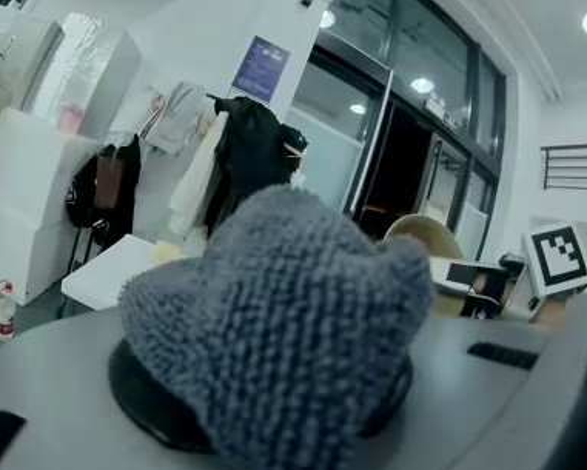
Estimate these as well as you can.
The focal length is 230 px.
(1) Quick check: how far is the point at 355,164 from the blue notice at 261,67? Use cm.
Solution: 124.7 centimeters
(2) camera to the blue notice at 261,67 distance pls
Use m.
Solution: 1.295 meters
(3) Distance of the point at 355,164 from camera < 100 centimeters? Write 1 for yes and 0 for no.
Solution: 0
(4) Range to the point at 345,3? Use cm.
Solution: 177.6 centimeters
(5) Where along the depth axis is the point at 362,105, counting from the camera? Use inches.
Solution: 82.8 inches
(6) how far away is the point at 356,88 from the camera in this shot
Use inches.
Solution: 79.8 inches
